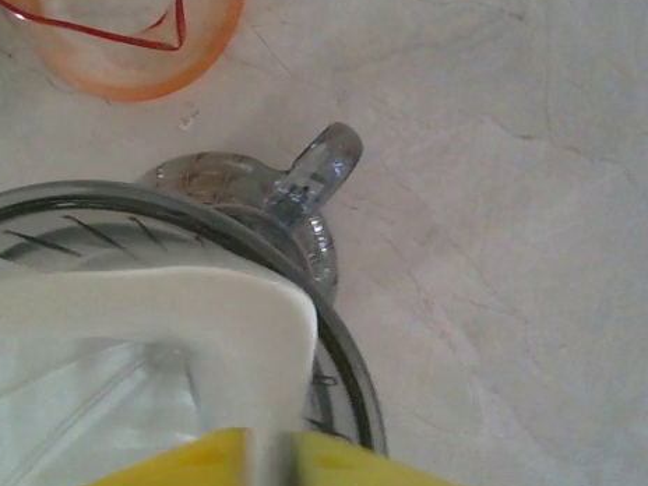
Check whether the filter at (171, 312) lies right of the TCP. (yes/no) no
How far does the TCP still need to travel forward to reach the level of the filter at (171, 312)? 11 mm
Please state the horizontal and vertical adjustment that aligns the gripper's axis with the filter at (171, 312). 17 mm to the left, then 22 mm up
